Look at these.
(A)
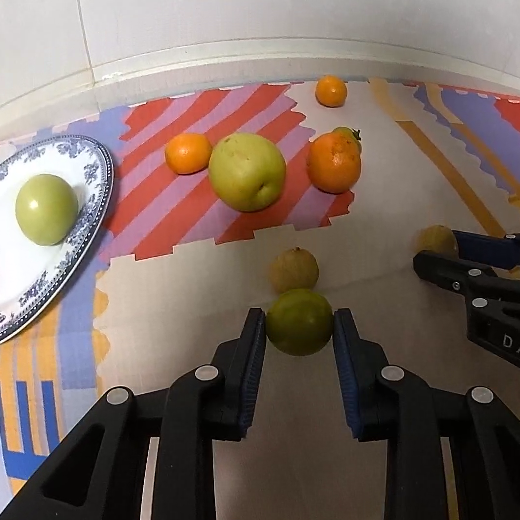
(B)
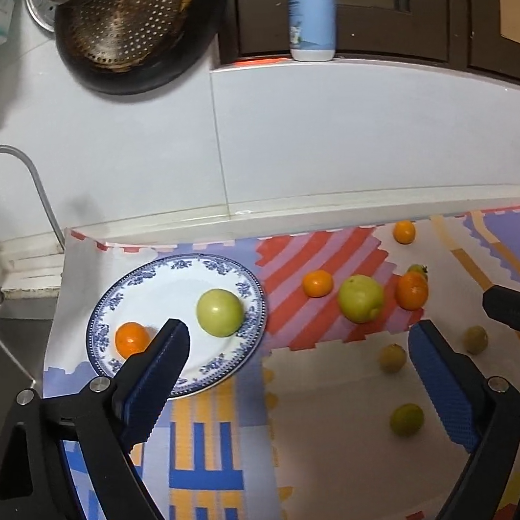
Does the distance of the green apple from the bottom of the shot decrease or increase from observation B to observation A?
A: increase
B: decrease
A: increase

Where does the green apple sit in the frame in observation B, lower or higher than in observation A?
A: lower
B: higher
A: lower

